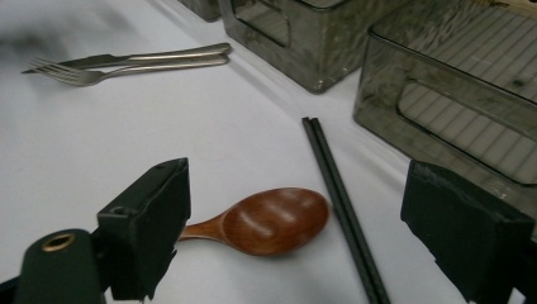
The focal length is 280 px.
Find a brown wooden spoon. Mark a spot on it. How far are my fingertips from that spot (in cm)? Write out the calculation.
Where the fingertips would meet: at (289, 168), depth ≈ 11.2 cm
Brown wooden spoon: at (272, 222), depth ≈ 16.1 cm
Ahead = object depth − fingertip depth = 16.1 − 11.2 = 4.9 cm
Right of the fingertips ≈ -0.6 cm
Down from the fingertips ≈ 3.5 cm
Total distance = √(ahead² + right² + down²) = √(4.9² + (-0.6)² + 3.5²) = 6.1 cm
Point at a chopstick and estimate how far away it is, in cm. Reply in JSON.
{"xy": [343, 210], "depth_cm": 17.6}
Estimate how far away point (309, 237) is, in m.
0.157
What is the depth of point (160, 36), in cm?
32.5
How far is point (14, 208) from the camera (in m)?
0.202
